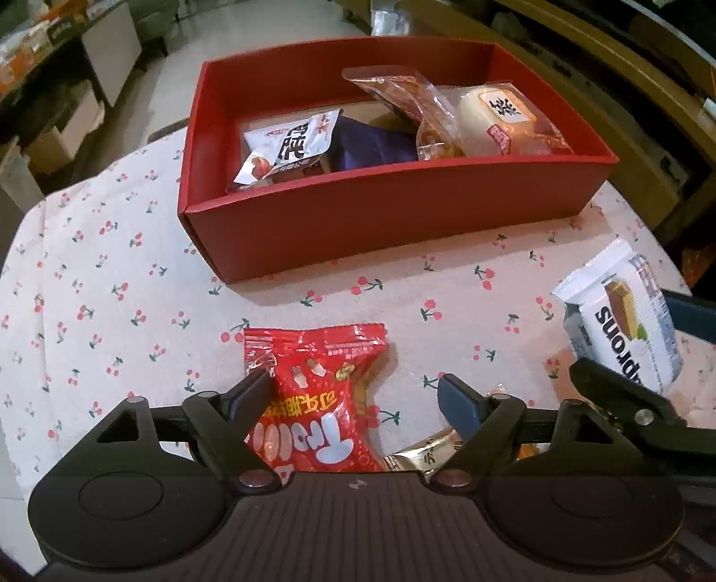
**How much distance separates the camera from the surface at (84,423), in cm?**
It's 15.0 cm away.

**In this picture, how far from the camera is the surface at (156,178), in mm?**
Its depth is about 238 mm.

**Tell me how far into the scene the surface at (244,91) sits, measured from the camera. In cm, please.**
About 24.3 cm from the camera.

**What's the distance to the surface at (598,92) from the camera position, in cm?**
Roughly 27.8 cm from the viewpoint.

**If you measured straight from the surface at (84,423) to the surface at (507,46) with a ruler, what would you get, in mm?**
Best guess: 623 mm.

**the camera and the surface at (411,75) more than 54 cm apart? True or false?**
false

